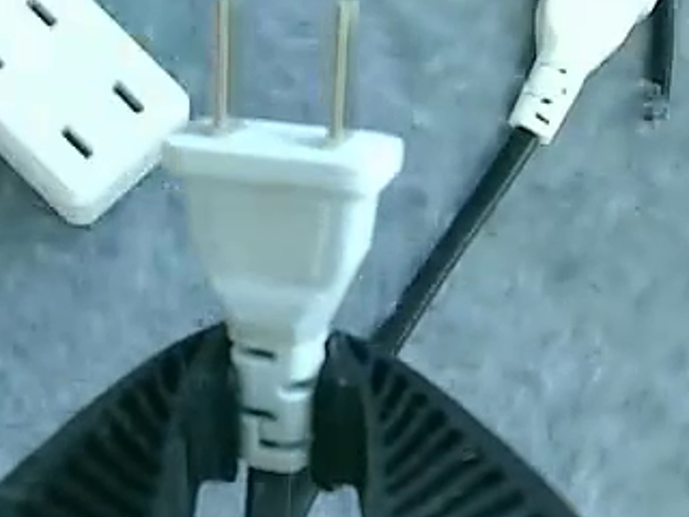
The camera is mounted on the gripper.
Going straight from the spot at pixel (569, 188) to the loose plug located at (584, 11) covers 37 millimeters.
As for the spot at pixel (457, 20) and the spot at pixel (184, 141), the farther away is the spot at pixel (457, 20).
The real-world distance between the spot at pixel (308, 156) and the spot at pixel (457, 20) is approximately 111 millimeters.
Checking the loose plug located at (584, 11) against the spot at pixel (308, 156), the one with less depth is the spot at pixel (308, 156).
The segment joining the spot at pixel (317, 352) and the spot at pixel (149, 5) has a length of 103 millimeters.
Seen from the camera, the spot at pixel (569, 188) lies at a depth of 201 millimeters.
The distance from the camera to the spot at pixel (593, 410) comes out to 194 millimeters.
